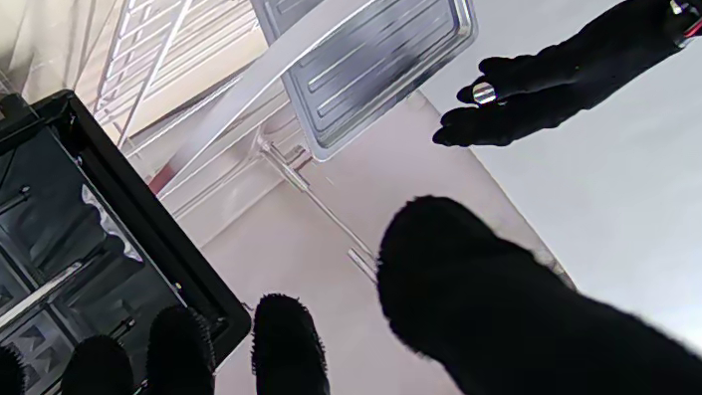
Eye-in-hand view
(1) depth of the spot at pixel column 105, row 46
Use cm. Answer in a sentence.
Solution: The camera is separated from the spot at pixel column 105, row 46 by 32.0 cm.
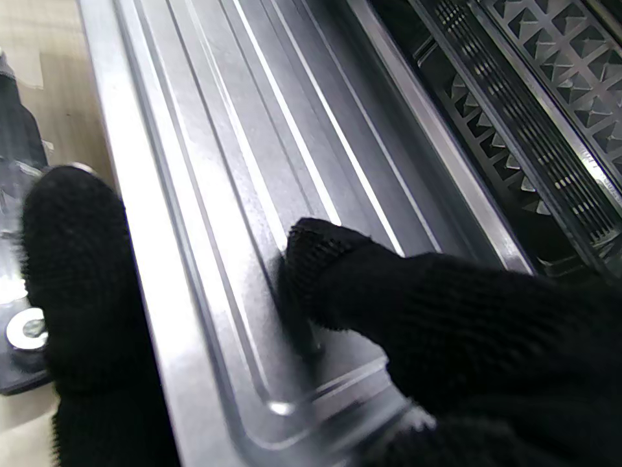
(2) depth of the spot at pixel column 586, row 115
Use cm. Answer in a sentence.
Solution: The camera is separated from the spot at pixel column 586, row 115 by 22.5 cm.
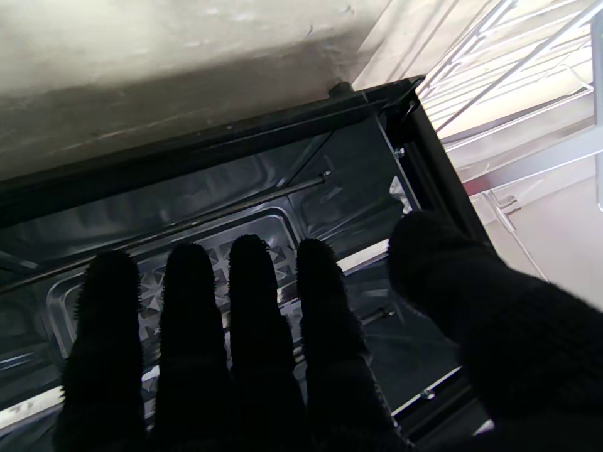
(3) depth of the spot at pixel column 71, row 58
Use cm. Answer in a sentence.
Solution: The camera is separated from the spot at pixel column 71, row 58 by 11.3 cm.
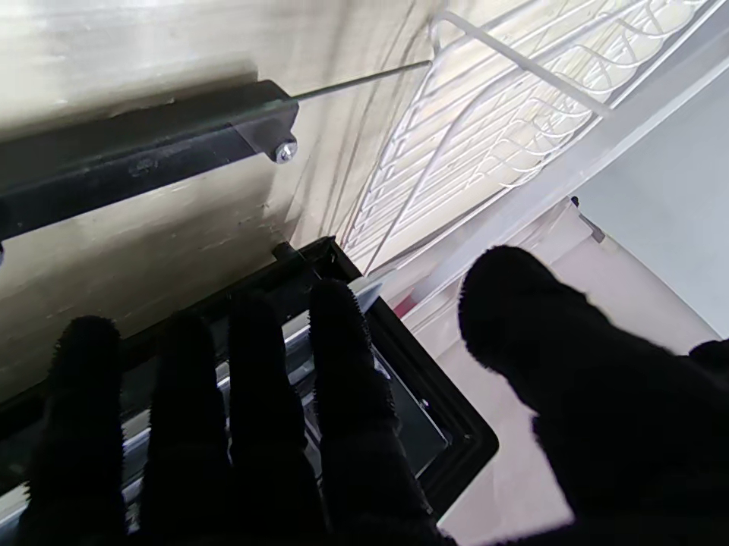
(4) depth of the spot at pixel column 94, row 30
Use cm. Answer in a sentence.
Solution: The camera is separated from the spot at pixel column 94, row 30 by 9.9 cm.
